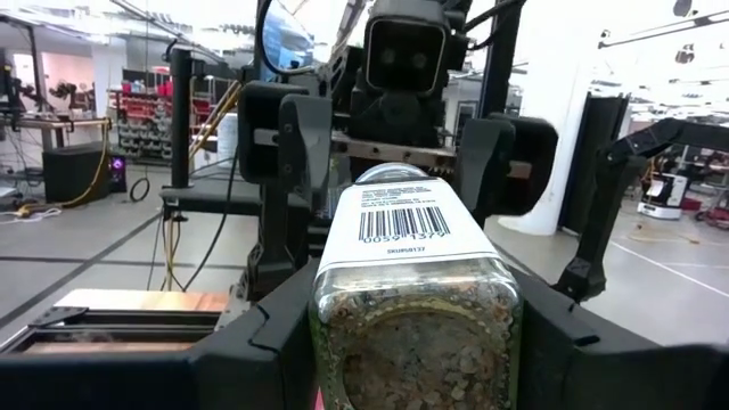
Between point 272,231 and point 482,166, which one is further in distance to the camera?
point 272,231

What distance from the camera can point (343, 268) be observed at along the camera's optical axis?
8.2 centimetres

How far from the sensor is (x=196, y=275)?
2.563 m

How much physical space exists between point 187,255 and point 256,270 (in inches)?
107.90

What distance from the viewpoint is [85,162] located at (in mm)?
4220

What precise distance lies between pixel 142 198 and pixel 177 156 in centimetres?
426.5

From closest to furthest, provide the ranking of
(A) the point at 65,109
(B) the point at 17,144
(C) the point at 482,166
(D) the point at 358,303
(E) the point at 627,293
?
(D) the point at 358,303 → (C) the point at 482,166 → (E) the point at 627,293 → (B) the point at 17,144 → (A) the point at 65,109

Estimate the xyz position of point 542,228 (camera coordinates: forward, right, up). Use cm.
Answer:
(445.3, 212.1, -24.4)

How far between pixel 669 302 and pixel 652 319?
1.590 feet

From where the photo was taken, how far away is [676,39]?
13.298 feet

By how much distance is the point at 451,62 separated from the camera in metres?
0.225

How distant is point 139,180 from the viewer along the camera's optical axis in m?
4.847

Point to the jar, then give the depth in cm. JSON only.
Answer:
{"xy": [412, 306], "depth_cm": 7.5}

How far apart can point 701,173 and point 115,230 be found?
24.234 ft

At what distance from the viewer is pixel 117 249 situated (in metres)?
3.186

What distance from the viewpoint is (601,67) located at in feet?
14.519

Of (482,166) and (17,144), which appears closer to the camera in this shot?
(482,166)

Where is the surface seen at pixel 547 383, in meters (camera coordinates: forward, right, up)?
(0.072, 0.035, -0.035)
